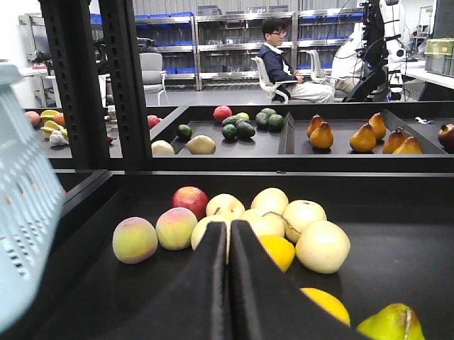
To grasp the basket at (x=32, y=195), the jaws have to slide left.
